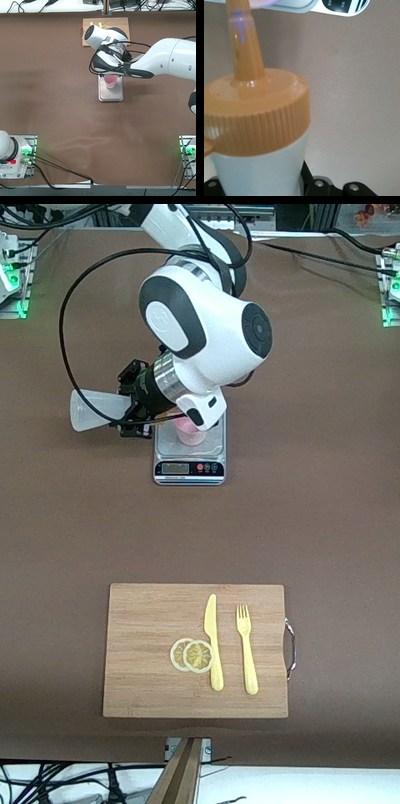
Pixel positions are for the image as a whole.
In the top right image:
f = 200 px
1. How much distance separates the camera from the orange cap @ (252, 112)? In cm, please. Roughly is fine.
~7 centimeters
2. the depth at the spot at (248, 16)? In cm, please. Roughly is fine.
~24 centimeters
3. From where this photo was taken, how far away is the long nozzle @ (243, 33)? In cm, please. Roughly is fine.
~26 centimeters
4. What's the length of the vector from the orange cap @ (252, 112) to the long nozzle @ (243, 33)? In cm, please. Roughly is fine.
~22 centimeters
5. depth check: the spot at (259, 76) vs the spot at (364, 180), which is farther
the spot at (364, 180)
6. The spot at (390, 82) is how far from the camera? In cm, please. Roughly is fine.
~32 centimeters
